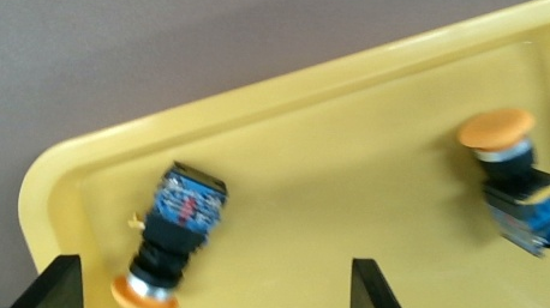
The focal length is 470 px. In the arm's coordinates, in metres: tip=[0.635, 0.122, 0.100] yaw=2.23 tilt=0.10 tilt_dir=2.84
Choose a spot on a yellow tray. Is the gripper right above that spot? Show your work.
Yellow tray: at (339, 158)
Going straight down, the gripper lands at: (217, 206)
Error right in the picture ≈ 0.072 m
Error up in the picture ≈ 0.019 m
Picture right, in the arm's axes = (cos(yaw), sin(yaw)) = (cos(2.23), sin(2.23)) = (-0.612, 0.790)
Picture up, in the arm's axes = (-sin(yaw), cos(yaw)) = (-0.790, -0.612)
Move = error right · picture right + error up · picture up = 0.072 · (-0.612, 0.790) + 0.019 · (-0.790, -0.612) = (-0.059, 0.045) m
New position = tip + move = (0.635, 0.122) + (-0.059, 0.045) = (0.576, 0.167) m
Distance to move = √((-0.059)² + 0.045²) = 0.074 m
Lined up (within 0.02 m)? 0.074 ≥ 0.02, so no
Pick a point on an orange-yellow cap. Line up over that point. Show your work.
Orange-yellow cap: at (496, 130)
Going straight down, the gripper lands at: (217, 206)
Error right in the picture ≈ 0.157 m
Error up in the picture ≈ 0.036 m
Picture right, in the arm's axes = (cos(yaw), sin(yaw)) = (cos(2.23), sin(2.23)) = (-0.612, 0.790)
Picture up, in the arm's axes = (-sin(yaw), cos(yaw)) = (-0.790, -0.612)
Move = error right · picture right + error up · picture up = 0.157 · (-0.612, 0.790) + 0.036 · (-0.790, -0.612) = (-0.125, 0.102) m
New position = tip + move = (0.635, 0.122) + (-0.125, 0.102) = (0.510, 0.224) m
Distance to move = √((-0.125)² + 0.102²) = 0.161 m
Already lined up (within 0.02 m)? 0.161 ≥ 0.02, so no
